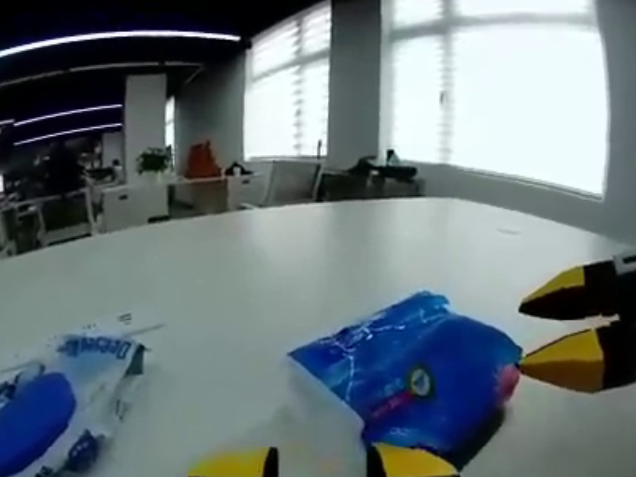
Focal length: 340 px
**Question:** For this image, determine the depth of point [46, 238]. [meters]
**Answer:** 1.953 meters

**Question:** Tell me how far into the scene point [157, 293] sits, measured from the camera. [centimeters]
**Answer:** 39.2 centimeters

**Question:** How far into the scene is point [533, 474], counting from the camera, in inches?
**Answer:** 5.0 inches

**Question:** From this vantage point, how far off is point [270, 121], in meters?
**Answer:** 3.898 meters

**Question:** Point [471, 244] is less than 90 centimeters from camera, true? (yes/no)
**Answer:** yes

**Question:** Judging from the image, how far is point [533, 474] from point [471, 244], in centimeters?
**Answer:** 59.4 centimeters

